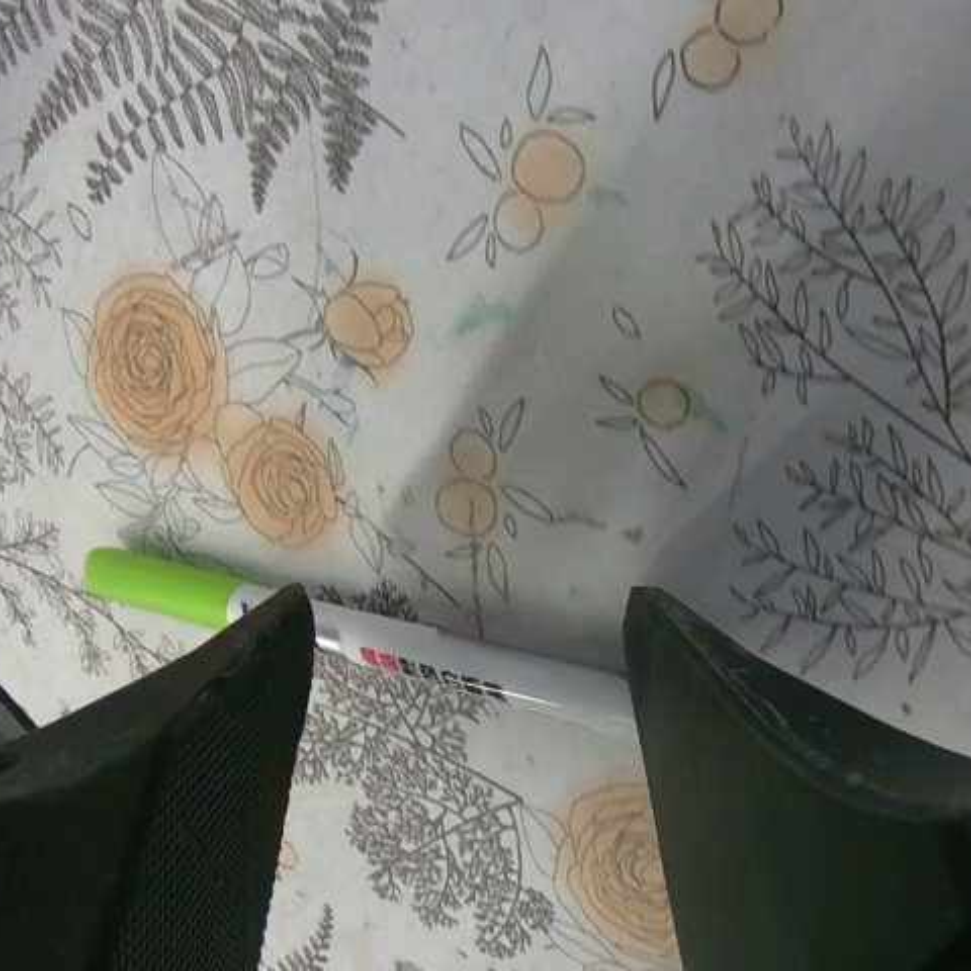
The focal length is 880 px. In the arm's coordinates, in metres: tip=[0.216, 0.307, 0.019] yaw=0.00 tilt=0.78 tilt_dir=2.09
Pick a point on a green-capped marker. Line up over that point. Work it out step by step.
Green-capped marker: pixel (168, 589)
Where the gripper would land: (509, 578)
Error right in the image ≈ -0.077 m
Error up in the image ≈ -0.010 m
Image right, in the arm's axes = (cos(yaw), sin(yaw)) = (cos(0.00), sin(0.00)) = (1.000, 0.000)
Image up, in the arm's axes = (-sin(yaw), cos(yaw)) = (0.000, 1.000)
Move = error right × image right + error up × image up = -0.077 × (1.000, 0.000) + (-0.010) × (0.000, 1.000) = (-0.077, -0.010) m
New position = tip + move = (0.216, 0.307) + (-0.077, -0.010) = (0.139, 0.297) m
Distance to move = √((-0.077)² + (-0.010)²) = 0.078 m
Lined up to begin with (within 0.02 m)? 0.078 ≥ 0.02, so no
